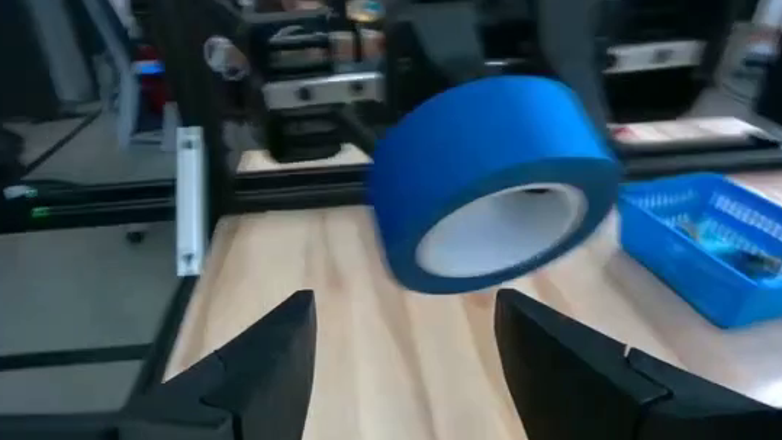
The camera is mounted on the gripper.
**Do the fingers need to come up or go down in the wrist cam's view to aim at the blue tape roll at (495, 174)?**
Up.

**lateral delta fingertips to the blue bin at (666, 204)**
About 266 mm to the right.

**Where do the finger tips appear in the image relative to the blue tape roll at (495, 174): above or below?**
The finger tips appear below the blue tape roll at (495, 174) in the image.

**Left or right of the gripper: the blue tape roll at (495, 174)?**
Right!

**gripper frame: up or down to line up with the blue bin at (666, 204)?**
The gripper should go down.

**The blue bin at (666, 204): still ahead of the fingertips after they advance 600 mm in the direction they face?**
No

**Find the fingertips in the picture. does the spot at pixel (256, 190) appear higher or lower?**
The spot at pixel (256, 190) is higher in the picture.

